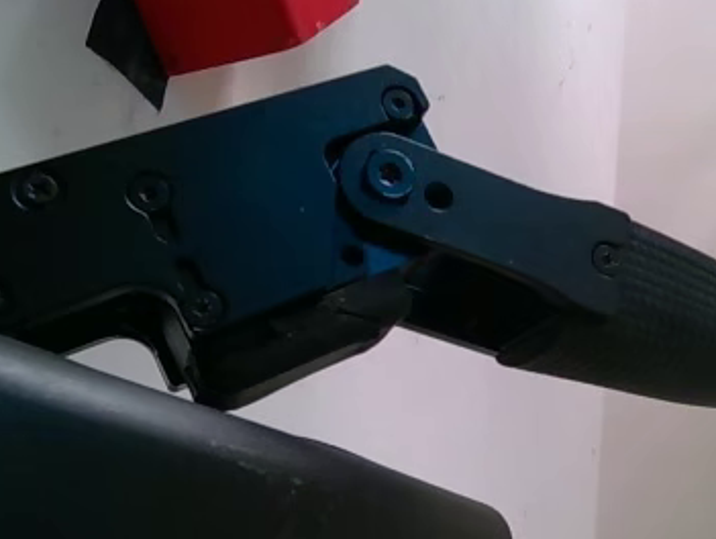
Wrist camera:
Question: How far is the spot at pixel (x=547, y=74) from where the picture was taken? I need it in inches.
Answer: 22.9 in

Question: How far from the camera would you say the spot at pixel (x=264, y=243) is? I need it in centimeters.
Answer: 8.8 cm

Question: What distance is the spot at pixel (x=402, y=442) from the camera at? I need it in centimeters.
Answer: 36.1 cm

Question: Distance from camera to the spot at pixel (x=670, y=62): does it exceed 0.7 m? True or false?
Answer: True

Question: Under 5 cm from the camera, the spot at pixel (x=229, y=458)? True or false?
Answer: False

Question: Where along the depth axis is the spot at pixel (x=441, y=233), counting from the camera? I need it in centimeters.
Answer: 9.1 cm

